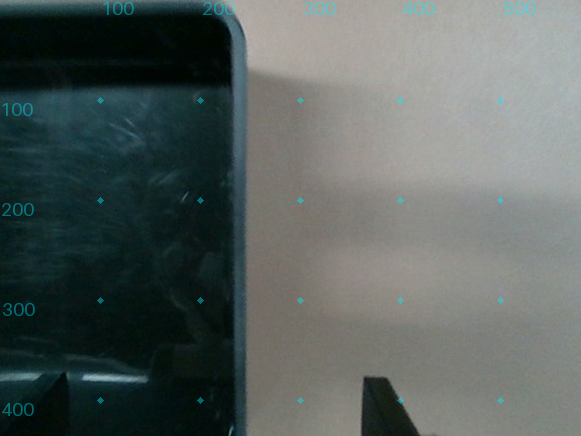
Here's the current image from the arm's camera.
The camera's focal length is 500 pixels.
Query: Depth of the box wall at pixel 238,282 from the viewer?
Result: about 0.202 metres
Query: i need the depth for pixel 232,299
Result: about 0.271 metres
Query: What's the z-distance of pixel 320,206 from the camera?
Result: about 0.264 metres
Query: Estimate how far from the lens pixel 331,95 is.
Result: about 0.252 metres
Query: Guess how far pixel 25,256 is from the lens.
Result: about 0.260 metres
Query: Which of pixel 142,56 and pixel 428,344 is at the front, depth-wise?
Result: pixel 142,56
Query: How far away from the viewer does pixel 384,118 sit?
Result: about 0.257 metres
